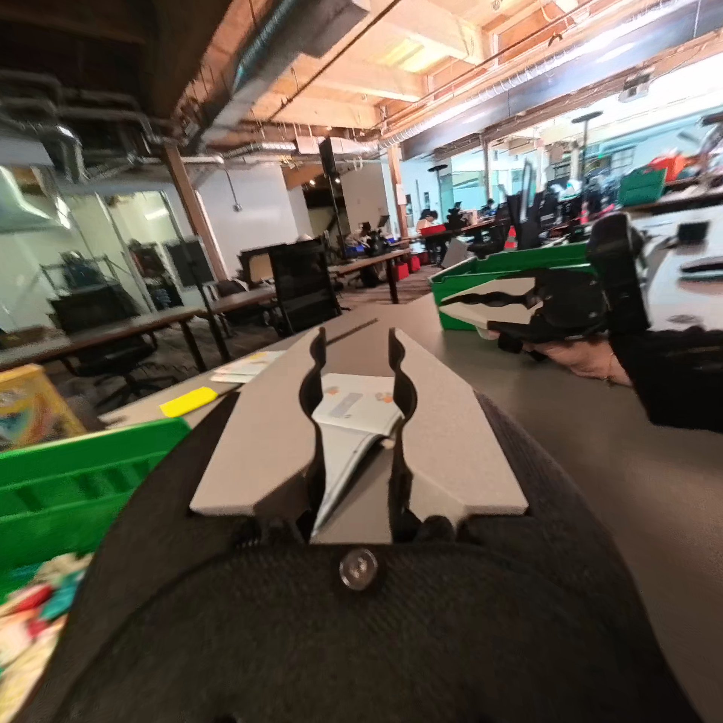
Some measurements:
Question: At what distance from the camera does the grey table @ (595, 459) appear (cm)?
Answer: Roughly 23.6 centimetres from the viewpoint.

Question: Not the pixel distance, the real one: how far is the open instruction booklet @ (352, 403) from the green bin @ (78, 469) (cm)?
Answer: They're about 25.8 centimetres apart.

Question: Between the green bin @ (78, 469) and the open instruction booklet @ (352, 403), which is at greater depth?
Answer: It's the open instruction booklet.

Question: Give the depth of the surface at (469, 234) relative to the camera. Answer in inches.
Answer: It's 194.3 inches away.

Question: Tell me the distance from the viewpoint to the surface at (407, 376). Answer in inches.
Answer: 4.0 inches or so.

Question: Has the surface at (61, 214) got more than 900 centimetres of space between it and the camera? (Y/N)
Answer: N.

